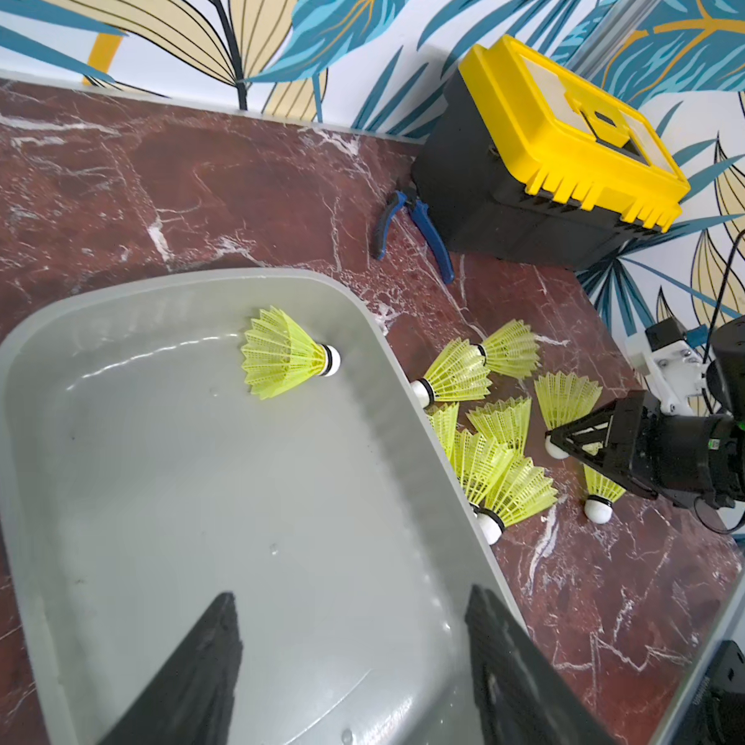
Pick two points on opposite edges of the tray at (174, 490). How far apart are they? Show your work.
True size ~ 27.0 cm
Edge pixels: (9, 558), (459, 488)
Size in pixels = sqrt((459 - 9)**2 + (558 - 488)**2) = 455 px
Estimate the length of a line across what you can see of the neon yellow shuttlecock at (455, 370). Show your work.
True size ~ 5.9 cm
Edge pixels: (424, 375), (485, 367)
Size in pixels = sqrt((485 - 424)**2 + (375 - 367)**2) = 62 px
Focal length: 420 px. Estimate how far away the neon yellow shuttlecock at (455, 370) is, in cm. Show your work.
Depth = focal length * true size / size in pixels = 420 * 5.9 / 62 = 40.0 cm
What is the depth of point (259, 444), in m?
0.321
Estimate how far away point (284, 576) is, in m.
0.291
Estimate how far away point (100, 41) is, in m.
0.389
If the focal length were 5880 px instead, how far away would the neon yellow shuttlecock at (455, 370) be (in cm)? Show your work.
Depth = focal length * true size / size in pixels = 5880 * 5.9 / 62 = 559.5 cm
